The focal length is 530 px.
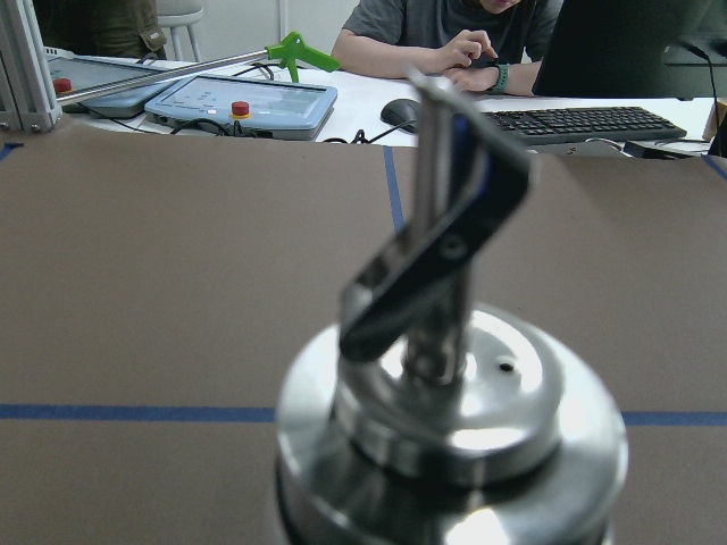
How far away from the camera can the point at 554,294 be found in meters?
0.411

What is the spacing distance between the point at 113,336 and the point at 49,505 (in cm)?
11.6

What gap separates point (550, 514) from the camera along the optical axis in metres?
0.158

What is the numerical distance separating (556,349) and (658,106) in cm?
116.0

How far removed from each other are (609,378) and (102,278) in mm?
360

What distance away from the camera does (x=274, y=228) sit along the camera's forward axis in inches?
18.12

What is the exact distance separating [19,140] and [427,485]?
589 mm

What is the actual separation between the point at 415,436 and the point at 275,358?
189 mm

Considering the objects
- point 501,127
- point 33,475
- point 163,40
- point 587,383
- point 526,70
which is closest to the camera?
point 587,383

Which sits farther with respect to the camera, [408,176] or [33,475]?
[408,176]

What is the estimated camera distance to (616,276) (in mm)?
438

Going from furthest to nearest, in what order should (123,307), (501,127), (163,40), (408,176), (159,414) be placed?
(163,40) → (501,127) → (408,176) → (123,307) → (159,414)

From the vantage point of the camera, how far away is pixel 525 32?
126.4 cm

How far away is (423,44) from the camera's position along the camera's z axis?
127.0 centimetres

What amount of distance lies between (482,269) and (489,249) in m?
0.034

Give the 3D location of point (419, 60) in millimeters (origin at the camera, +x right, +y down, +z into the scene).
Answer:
(121, -465, 1161)

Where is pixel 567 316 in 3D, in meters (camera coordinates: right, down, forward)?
(0.151, 0.034, 0.391)

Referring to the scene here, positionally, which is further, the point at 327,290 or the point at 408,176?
the point at 408,176

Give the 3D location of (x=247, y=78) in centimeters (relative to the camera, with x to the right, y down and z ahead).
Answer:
(-23.3, -38.0, 104.0)

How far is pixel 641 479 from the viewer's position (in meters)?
0.281

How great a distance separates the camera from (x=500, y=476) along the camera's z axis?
16.0 cm

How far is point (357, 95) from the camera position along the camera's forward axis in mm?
1093

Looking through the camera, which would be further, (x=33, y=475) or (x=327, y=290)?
(x=327, y=290)
